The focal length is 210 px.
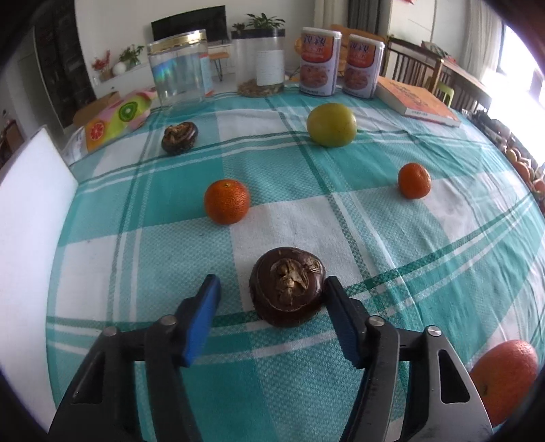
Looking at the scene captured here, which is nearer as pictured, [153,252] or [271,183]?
[153,252]

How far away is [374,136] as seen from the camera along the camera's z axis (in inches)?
8.90

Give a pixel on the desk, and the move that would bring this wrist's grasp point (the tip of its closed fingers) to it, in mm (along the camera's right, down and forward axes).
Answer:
[426, 238], offset (130, -24, 9)

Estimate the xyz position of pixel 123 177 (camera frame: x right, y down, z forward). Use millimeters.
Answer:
(-163, -53, 188)

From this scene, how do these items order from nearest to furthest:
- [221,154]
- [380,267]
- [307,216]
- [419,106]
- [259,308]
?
[259,308]
[380,267]
[307,216]
[221,154]
[419,106]

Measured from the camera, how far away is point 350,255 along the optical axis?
13.5 centimetres

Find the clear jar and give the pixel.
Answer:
(180, 77)

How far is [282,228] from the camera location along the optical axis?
0.485 ft

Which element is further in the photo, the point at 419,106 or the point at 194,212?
the point at 419,106

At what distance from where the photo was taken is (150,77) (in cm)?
171.2

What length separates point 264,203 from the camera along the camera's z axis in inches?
6.34

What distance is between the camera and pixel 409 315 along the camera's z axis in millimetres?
107

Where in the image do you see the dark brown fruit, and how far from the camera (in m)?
(288,287), 0.101 m

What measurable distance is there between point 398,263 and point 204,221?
146 mm

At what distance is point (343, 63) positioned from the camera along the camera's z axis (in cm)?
28.3

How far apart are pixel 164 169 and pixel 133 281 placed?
119mm

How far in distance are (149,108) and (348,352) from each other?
1.175ft

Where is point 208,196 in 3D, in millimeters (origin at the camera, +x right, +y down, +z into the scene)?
(-42, -20, 138)

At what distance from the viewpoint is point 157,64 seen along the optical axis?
0.657ft

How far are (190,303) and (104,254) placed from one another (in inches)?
4.47
